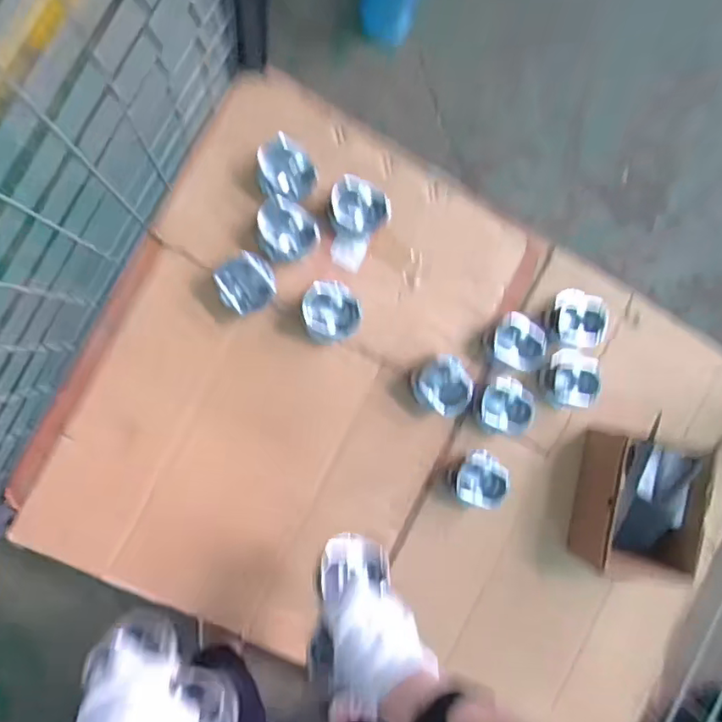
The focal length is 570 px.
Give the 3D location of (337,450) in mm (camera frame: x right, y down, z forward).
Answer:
(-33, 125, 794)

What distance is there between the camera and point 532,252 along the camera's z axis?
0.824m

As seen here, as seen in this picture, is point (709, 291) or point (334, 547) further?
point (709, 291)

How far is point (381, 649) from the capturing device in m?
0.501

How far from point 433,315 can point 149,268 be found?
0.393 metres

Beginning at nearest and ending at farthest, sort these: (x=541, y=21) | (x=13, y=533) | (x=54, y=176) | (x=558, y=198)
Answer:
(x=13, y=533) → (x=54, y=176) → (x=541, y=21) → (x=558, y=198)

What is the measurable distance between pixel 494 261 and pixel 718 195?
561 millimetres

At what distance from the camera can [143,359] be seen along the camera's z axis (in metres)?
0.742

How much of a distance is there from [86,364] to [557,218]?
0.816m

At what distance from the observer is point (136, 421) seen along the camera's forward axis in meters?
0.747

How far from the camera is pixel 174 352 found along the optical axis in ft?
2.457

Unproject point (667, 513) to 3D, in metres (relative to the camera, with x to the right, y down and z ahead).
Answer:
(0.442, 0.221, 0.821)

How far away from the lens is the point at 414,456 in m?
0.806

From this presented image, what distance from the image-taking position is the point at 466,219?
809 millimetres

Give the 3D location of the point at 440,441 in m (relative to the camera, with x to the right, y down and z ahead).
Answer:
(0.113, 0.115, 0.808)

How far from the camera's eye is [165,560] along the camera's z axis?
0.751 m

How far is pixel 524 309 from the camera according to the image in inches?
32.58

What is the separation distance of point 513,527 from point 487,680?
216mm

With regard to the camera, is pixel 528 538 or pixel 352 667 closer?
pixel 352 667

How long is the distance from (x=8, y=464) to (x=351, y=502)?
440 mm

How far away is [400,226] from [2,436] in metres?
0.558

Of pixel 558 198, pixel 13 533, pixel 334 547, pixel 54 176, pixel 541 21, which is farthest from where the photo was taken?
pixel 558 198

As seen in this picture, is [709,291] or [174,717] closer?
[174,717]
